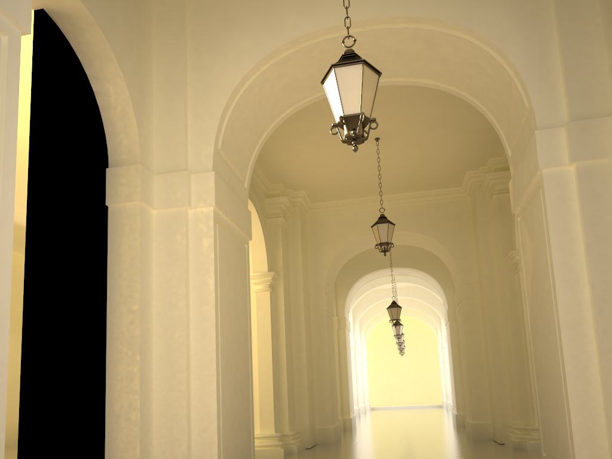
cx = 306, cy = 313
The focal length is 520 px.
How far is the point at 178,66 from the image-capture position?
20.7ft

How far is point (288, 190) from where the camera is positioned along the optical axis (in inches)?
533

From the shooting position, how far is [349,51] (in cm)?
431

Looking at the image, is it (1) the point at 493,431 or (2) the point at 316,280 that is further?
(2) the point at 316,280

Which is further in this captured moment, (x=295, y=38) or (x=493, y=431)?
(x=493, y=431)

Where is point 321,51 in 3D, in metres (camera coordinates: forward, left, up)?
(6.52, -0.19, 3.26)

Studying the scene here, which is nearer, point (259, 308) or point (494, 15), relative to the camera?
point (494, 15)

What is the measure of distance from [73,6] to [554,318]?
564 cm

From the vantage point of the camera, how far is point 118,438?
18.0ft

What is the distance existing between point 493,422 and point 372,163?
6871 millimetres

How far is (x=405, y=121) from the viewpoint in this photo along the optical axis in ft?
34.0

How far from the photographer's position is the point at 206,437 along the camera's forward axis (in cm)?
573

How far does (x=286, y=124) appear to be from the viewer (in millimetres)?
10270

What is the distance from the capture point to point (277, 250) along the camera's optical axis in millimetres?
12990

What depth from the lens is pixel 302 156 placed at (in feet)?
38.4

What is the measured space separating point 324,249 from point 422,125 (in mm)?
4901

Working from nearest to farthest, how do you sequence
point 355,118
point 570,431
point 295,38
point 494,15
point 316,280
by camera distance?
point 355,118 < point 570,431 < point 494,15 < point 295,38 < point 316,280

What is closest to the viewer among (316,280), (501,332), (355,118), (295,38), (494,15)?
(355,118)

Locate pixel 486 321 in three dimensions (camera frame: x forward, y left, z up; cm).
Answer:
(1271, -439, -20)

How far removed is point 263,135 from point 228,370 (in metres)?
3.50

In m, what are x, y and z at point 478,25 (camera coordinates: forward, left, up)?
(5.78, -1.90, 3.17)

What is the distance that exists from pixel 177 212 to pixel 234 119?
149 centimetres

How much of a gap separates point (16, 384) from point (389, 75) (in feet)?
54.5
